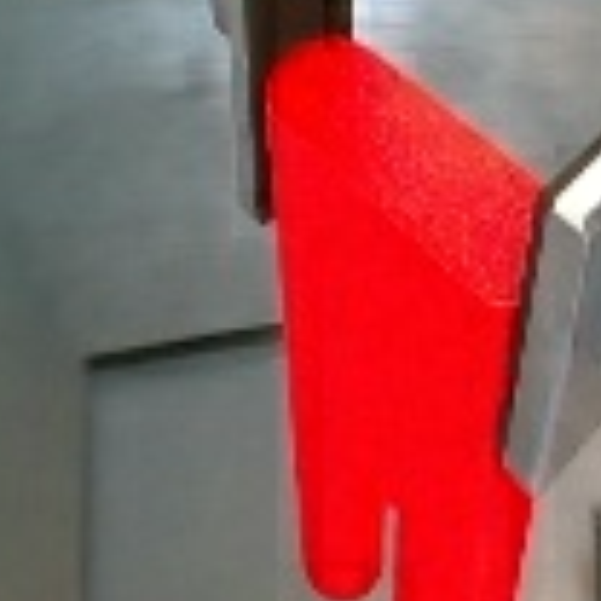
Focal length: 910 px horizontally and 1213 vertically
Please tell me the depth of the red block seen at (384, 355) as seen from the camera. Measure in centimetres.
=> 15.2 cm
Please tell me the depth of the spot at (430, 528) as seen from the camera. Measure in centimetres.
=> 16.4 cm
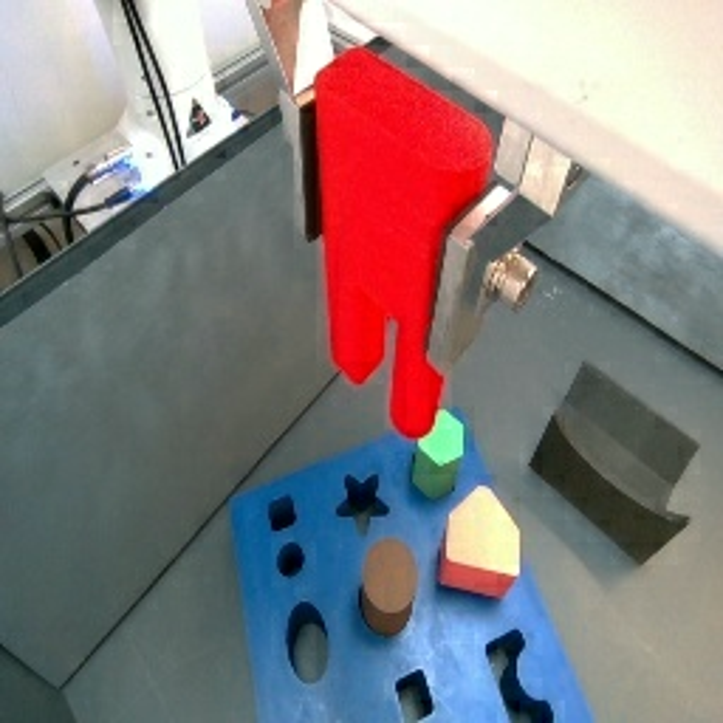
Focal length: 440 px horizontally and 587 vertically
Please tell me the depth of the green hexagon peg seen at (436, 453) as seen from the camera. Measure in centimetres.
=> 35.7 cm
Please tell me the depth of the board seen at (303, 538) as seen from the camera. Measure in centimetres.
=> 37.9 cm
